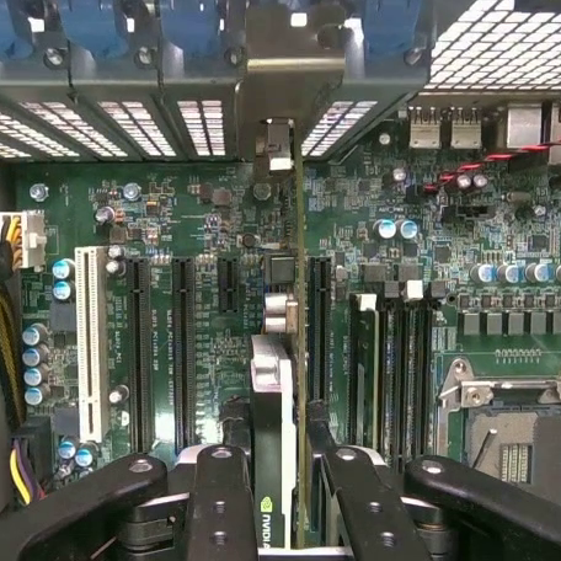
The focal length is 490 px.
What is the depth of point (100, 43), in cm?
10.1
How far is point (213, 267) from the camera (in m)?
0.221
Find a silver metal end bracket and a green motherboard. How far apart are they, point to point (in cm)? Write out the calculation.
Silver metal end bracket: pixel (277, 63), depth: about 10.2 cm
Green motherboard: pixel (222, 229), depth: about 22.0 cm
Offset in the image plane: about 3.0 cm
Depth offset = 22.0 - 10.2 = 11.8 cm
Straight-line distance = sqrt(offset in the image plane^2 + depth offset^2) = sqrt(3.0^2 + 11.8^2) = 12.2 cm
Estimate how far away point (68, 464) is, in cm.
21.8
